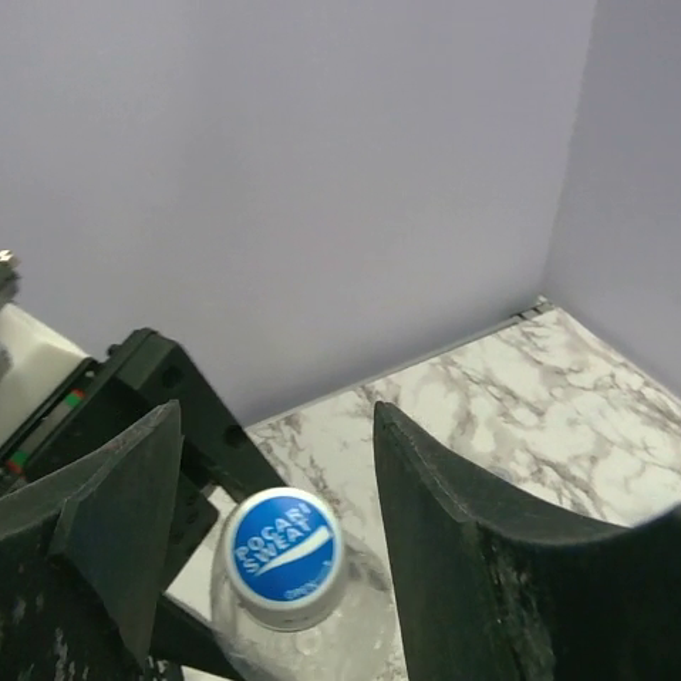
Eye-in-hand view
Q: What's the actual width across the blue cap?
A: 28 mm
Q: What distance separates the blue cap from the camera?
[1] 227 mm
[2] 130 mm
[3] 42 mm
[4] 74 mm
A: 2
